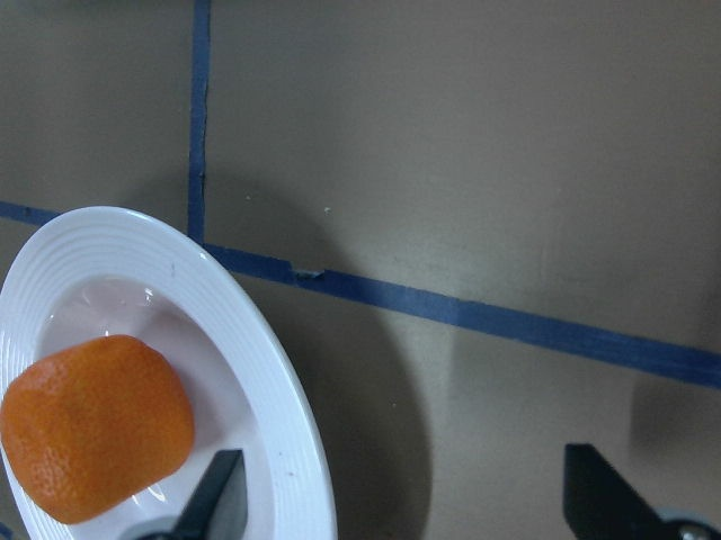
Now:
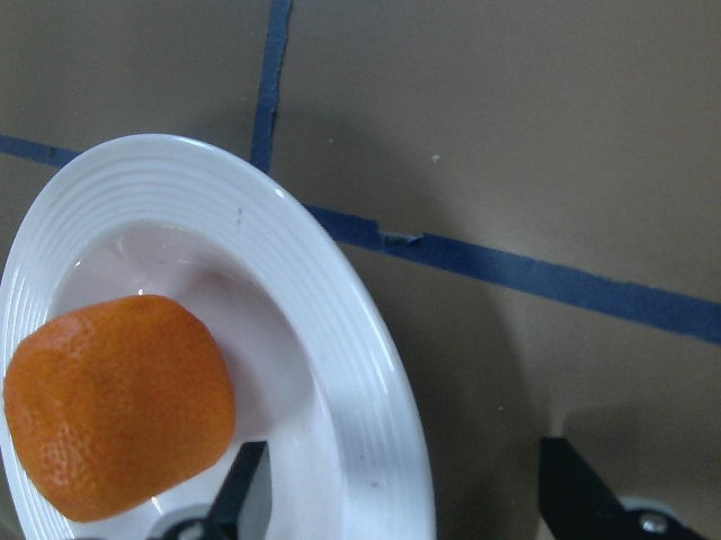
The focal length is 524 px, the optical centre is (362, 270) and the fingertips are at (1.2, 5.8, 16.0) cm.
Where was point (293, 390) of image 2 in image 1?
[239, 403]
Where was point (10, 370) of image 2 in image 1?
[3, 408]
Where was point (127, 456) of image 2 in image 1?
[100, 468]
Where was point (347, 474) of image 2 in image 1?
[272, 467]
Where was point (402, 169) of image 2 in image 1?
[304, 219]
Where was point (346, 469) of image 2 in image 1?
[271, 463]
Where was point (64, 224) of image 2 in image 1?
[39, 280]
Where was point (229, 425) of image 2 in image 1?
[188, 436]
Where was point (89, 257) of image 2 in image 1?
[62, 305]
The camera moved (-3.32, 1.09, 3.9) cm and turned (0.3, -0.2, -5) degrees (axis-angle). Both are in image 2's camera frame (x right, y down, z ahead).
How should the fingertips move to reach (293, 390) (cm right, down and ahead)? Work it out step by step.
In image 1: (239, 403)
Lens distortion: small
Corrected for the turn = (239, 403) rotated by (-0.3, 0.2, 5) degrees = (230, 395)
Disparity in x = 230 − 293 = -63 px
Pixels from centre = 230 − 362 = -132 px
Depth = (focal length × move right − pixels from centre × move ahead) ÷ disparity = (524 × (-3.32) − (-132) × 3.9) ÷ (-63) = (-1739.68 − (-514.8)) ÷ (-63) = -1224.88 ÷ (-63) = 19.4 cm
Right of the camera = (x − centre x) × depth ÷ focal length = (293 − 362) × 19.4 ÷ 524 = -2.6 cm
Down from the camera = (y − centre y) × depth ÷ focal length = (390 − 270) × 19.4 ÷ 524 = 4.4 cm
Offset = (right, down, depth) − fingertips = (-2.6, 4.4, 19.4) − (1.2, 5.8, 16.0) = (-3.8, -1.4, 3.4) cm
Between the fingers? no
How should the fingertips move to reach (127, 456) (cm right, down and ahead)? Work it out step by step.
In image 1: (100, 468)
Lens distortion: small
Corrected for the turn = (100, 468) rotated by (-0.3, 0.2, 5) degrees = (85, 447)
Disparity in x = 85 − 127 = -42 px
Pixels from centre = 85 − 362 = -277 px
Depth = (focal length × move right − pixels from centre × move ahead) ÷ disparity = (524 × (-3.32) − (-277) × 3.9) ÷ (-42) = (-1739.68 − (-1080.3)) ÷ (-42) = -659.38 ÷ (-42) = 15.7 cm
Right of the camera = (x − centre x) × depth ÷ focal length = (127 − 362) × 15.7 ÷ 524 = -7.0 cm
Down from the camera = (y − centre y) × depth ÷ focal length = (456 − 270) × 15.7 ÷ 524 = 5.6 cm
Offset = (right, down, depth) − fingertips = (-7.0, 5.6, 15.7) − (1.2, 5.8, 16.0) = (-8.2, -0.2, -0.3) cm
Between the fingers? no
